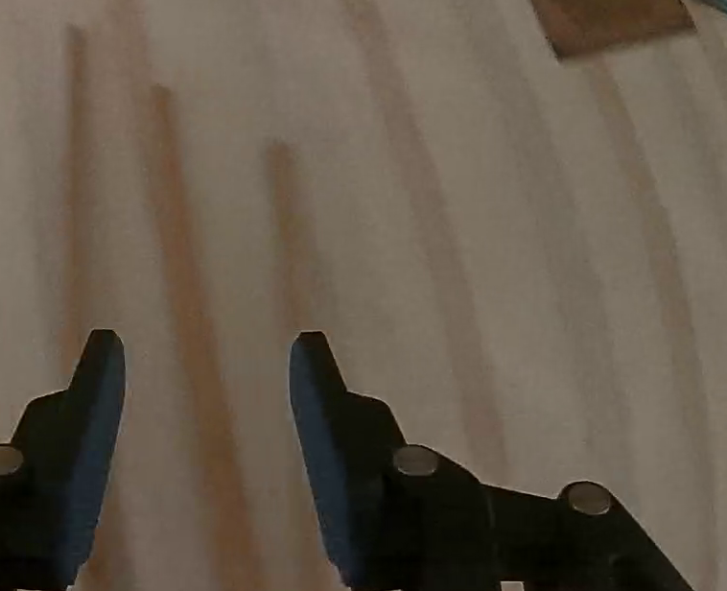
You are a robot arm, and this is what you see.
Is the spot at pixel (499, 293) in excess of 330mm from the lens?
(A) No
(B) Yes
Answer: A
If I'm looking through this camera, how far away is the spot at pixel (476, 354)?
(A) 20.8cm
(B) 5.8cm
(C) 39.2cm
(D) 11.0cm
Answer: A
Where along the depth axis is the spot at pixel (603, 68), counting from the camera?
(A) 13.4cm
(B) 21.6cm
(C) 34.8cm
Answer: B
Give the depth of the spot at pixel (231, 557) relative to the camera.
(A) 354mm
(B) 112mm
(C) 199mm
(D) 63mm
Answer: C
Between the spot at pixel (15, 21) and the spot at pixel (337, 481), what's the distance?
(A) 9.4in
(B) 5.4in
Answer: A
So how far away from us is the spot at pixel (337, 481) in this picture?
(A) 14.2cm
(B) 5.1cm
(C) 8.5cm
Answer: C
